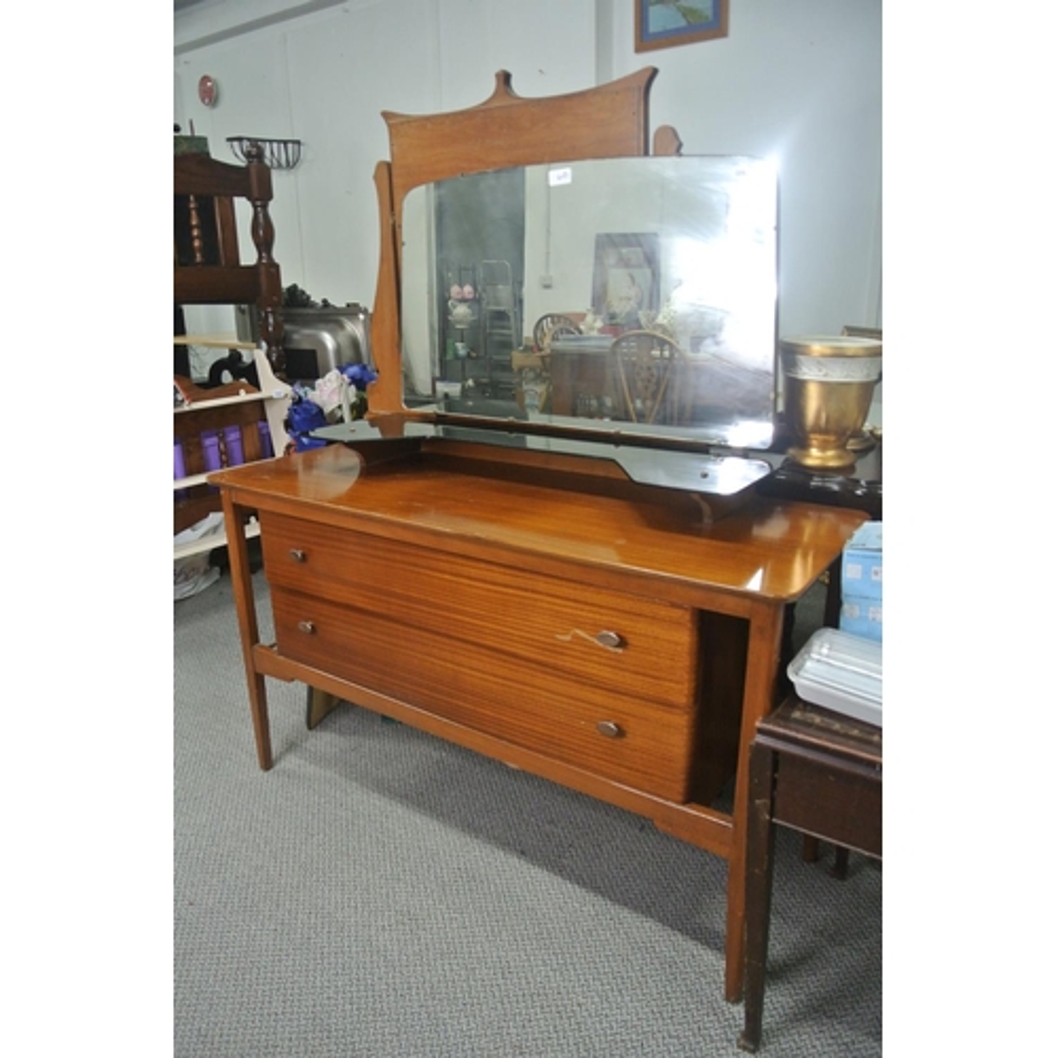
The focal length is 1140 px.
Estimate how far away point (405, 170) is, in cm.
246.3
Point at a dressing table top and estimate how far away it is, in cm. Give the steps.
Position in the image: (553, 517)
Edges: (210, 479), (832, 555)
Size in the image = √((832 - 210)² + (555 - 479)²) = 627 px
True size ≈ 110.7 cm
Distance from the camera = focal length · true size / size in the image = 1140 · 110.7 / 627 = 201.3 cm
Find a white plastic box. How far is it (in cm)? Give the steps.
Position in the image: (841, 673)
Edges: (803, 648), (881, 703)
Size in the image = √((881 - 803)² + (703 - 648)²) = 95 px
True size ≈ 14.2 cm
Distance from the camera = focal length · true size / size in the image = 1140 · 14.2 / 95 = 170.4 cm
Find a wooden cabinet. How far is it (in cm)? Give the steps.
Position in the image: (530, 553)
Edges: (384, 115), (733, 997)
Size in the image = √((733 - 384)² + (997 - 115)²) = 949 px
True size ≈ 169.9 cm
Distance from the camera = focal length · true size / size in the image = 1140 · 169.9 / 949 = 204.1 cm
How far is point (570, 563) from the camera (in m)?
1.859
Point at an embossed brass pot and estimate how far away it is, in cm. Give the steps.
Position in the image: (828, 394)
Edges: (817, 468), (836, 337)
Size in the image = √((836 - 817)² + (468 - 337)²) = 132 px
True size ≈ 23.4 cm
Distance from the camera = focal length · true size / size in the image = 1140 · 23.4 / 132 = 202.1 cm
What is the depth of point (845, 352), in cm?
196.3
